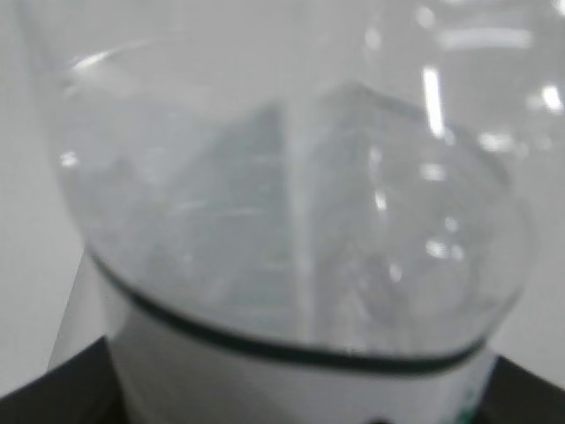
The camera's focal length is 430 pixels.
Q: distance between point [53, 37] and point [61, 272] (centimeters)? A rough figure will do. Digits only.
22
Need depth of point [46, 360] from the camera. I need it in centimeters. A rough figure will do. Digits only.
41
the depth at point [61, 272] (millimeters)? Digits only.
427
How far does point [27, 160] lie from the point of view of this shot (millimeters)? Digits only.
380
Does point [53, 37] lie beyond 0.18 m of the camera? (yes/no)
yes
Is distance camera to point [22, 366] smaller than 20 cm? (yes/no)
no
